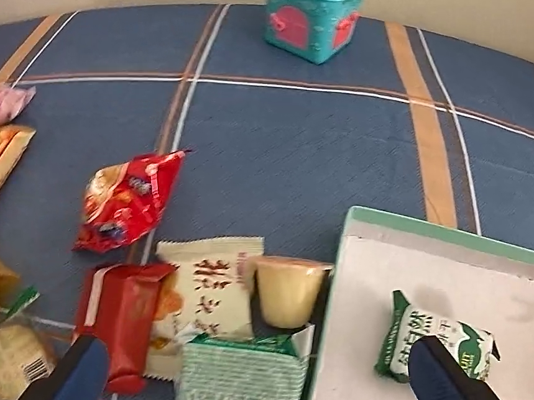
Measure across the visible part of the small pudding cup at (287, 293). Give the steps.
Actual size ≈ 3.3 cm
Endpoints: (256, 290), (317, 296)
Size in the image = sqrt((317 - 256)^2 + (296 - 290)^2) = 61 px
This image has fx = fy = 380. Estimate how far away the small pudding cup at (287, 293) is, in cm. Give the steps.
Distance = focal length * actual size / size in the image = 380 * 3.3 / 61 = 20.6 cm
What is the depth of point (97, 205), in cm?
20.4
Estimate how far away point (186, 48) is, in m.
0.34
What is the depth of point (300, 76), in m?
0.32
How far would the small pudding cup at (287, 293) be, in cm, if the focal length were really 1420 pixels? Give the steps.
Distance = focal length * actual size / size in the image = 1420 * 3.3 / 61 = 76.8 cm
